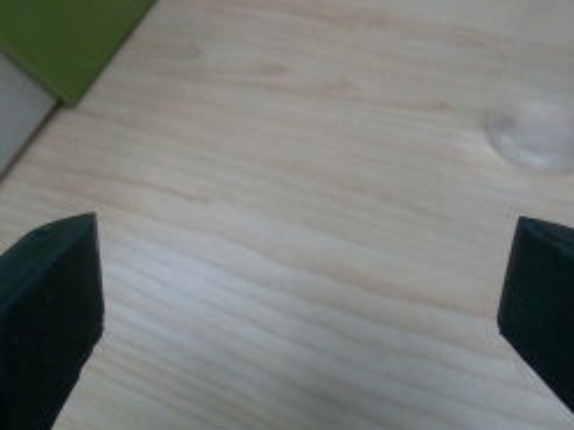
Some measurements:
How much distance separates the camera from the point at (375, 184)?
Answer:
22.5 centimeters, roughly.
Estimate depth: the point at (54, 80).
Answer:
Its depth is about 22.8 centimeters.
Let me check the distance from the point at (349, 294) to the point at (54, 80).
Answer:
Close to 16.5 centimeters.
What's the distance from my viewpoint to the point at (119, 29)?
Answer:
27.2 centimeters or so.
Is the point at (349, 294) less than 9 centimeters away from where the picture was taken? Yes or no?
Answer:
No.
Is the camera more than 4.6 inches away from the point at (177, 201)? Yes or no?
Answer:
Yes.
